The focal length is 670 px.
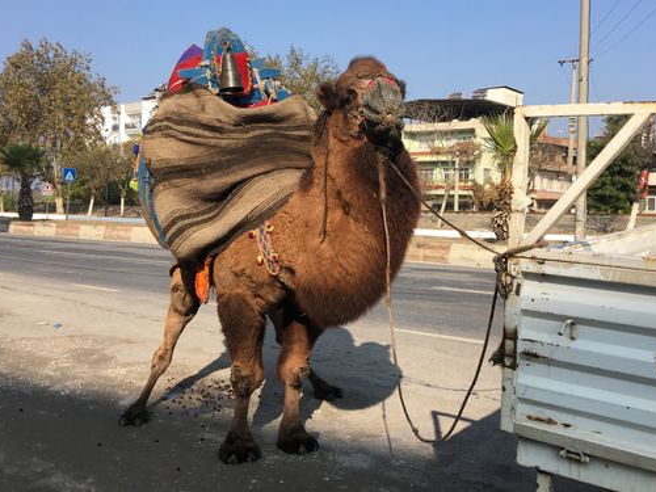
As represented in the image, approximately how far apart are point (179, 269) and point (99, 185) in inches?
1990

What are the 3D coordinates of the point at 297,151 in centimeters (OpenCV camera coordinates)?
(-20, -62, 440)

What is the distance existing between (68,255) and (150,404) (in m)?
15.9

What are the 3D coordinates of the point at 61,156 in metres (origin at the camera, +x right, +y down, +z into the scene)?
(-17.84, -5.97, 45.33)

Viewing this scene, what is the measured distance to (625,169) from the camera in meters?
42.5

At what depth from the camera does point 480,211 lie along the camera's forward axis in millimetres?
37822

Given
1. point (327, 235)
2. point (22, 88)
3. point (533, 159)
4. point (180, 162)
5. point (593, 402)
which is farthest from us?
point (22, 88)

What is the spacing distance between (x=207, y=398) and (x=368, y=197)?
9.04 ft

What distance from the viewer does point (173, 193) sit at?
14.9 feet

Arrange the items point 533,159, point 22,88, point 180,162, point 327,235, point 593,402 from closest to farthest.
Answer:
1. point 593,402
2. point 327,235
3. point 180,162
4. point 533,159
5. point 22,88

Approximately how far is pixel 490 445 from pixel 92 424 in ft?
9.27

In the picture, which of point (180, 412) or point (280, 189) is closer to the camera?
point (280, 189)

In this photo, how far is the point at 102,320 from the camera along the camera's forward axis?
8935mm

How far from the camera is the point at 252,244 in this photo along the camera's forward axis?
4.13m

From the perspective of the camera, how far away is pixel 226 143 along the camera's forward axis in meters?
4.60

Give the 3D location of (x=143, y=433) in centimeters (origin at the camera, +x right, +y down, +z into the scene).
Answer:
(-129, 132, 474)

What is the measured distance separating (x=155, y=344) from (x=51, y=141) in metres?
41.3

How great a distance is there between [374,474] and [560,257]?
6.55 ft

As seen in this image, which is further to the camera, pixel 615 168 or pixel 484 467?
pixel 615 168

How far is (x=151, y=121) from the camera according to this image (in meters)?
5.00

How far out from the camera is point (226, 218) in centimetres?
423

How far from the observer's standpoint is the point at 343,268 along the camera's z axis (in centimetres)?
368
